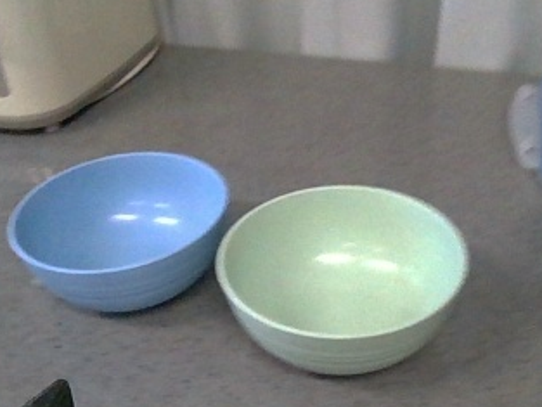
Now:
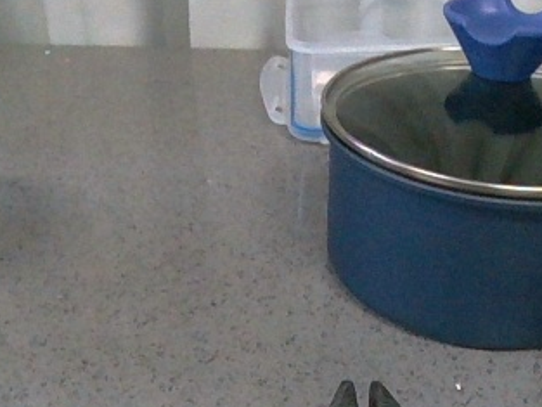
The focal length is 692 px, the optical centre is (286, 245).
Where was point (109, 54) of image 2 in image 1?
[358, 68]
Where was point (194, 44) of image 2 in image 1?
[441, 62]
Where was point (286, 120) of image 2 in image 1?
[537, 165]
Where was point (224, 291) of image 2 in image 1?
[479, 348]
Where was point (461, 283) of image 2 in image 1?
out of view
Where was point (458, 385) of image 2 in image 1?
out of view
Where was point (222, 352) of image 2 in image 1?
out of view
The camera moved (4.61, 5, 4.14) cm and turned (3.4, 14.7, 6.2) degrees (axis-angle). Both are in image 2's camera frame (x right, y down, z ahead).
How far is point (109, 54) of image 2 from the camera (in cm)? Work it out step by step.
Same point in image 1: (358, 68)
Lens distortion: small
Without the rotation = (358, 68) rotated by (-3.4, -14.7, -6.2) degrees = (163, 113)
Parallax in y = 113 − 54 = 59 px
Pixels from centre = 113 − 245 = -132 px
Depth = (focal length × move down − pixels from centre × move ahead) ÷ parallax = (692 × 5 − (-132) × 4.14) ÷ 59 = (3460 − (-546.48)) ÷ 59 = 4006.48 ÷ 59 = 67.9 cm
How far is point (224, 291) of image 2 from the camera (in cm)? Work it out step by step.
Same point in image 1: (479, 348)
Lens distortion: small
Without the rotation = (479, 348) rotated by (-3.4, -14.7, -6.2) degrees = (310, 374)
Parallax in x = 310 − 224 = 86 px
Pixels from centre = 310 − 286 = 24 px
Depth = (focal length × move right − pixels from centre × move ahead) ÷ parallax = (692 × 4.61 − 24 × 4.14) ÷ 86 = (3190.12 − 99.36) ÷ 86 = 3090.76 ÷ 86 = 35.9 cm
